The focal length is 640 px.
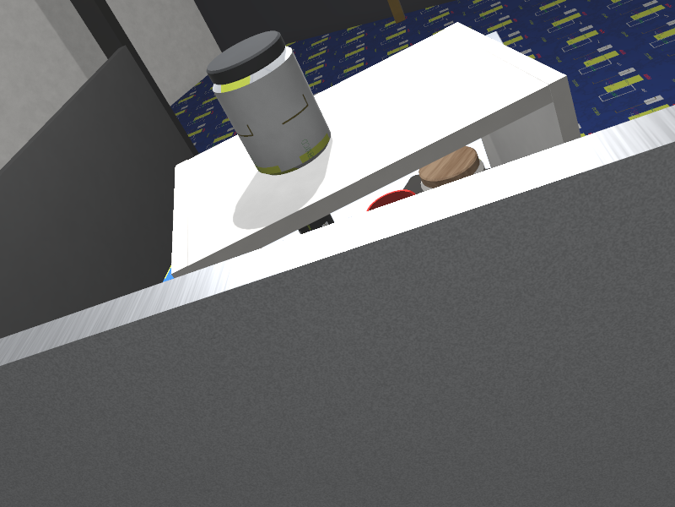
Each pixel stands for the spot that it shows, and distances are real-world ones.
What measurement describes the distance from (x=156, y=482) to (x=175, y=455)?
2.3cm

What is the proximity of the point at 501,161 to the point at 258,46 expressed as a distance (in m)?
0.377

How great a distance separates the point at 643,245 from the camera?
206mm

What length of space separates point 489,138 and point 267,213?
37.0 centimetres

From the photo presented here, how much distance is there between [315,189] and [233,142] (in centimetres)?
23.4

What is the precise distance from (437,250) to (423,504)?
14.2 cm

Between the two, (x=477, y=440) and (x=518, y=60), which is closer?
(x=477, y=440)

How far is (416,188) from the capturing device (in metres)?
1.077

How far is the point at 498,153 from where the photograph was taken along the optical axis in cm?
82.6

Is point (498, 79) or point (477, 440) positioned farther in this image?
point (498, 79)

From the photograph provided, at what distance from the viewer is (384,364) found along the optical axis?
242mm

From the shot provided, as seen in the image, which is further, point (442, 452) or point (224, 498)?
point (224, 498)

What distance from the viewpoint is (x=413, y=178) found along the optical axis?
1.109 metres

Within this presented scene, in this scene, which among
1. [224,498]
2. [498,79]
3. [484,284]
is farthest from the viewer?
[498,79]

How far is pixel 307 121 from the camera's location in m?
0.624

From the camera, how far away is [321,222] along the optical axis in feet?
3.410

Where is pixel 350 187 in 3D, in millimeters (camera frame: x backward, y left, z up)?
(-572, -12, 59)

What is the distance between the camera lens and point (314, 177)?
61.2 centimetres

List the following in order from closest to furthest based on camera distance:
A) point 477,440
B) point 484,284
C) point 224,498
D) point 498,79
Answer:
1. point 484,284
2. point 477,440
3. point 224,498
4. point 498,79

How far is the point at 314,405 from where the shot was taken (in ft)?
0.841

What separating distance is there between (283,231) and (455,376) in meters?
0.356

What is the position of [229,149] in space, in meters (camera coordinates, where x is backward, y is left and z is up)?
(-0.769, 0.129, 0.124)

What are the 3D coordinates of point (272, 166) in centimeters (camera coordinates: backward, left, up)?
(-63.9, 6.5, 8.6)
